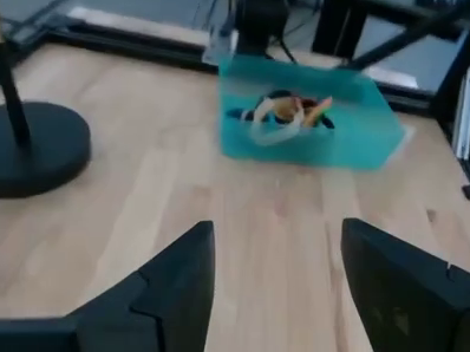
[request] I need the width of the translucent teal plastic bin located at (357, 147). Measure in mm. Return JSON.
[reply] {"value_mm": 268}
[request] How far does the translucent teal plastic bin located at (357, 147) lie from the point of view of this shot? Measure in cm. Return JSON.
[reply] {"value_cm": 51.6}
